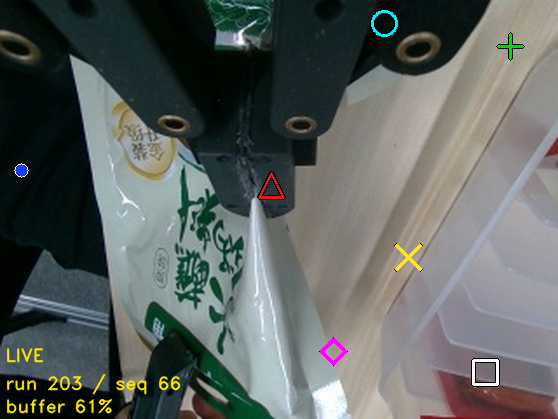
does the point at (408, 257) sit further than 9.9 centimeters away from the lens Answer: Yes.
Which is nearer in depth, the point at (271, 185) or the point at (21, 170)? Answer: Going with the point at (271, 185).
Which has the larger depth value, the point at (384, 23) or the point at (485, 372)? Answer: It's the point at (485, 372).
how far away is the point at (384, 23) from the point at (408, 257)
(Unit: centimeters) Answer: About 20.3 centimeters apart.
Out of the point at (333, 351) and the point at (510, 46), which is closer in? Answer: The point at (510, 46), it seems.
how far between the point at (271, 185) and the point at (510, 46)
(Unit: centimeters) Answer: I'd say 14.2 centimeters.
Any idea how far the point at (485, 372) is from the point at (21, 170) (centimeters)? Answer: It's about 35.6 centimeters.
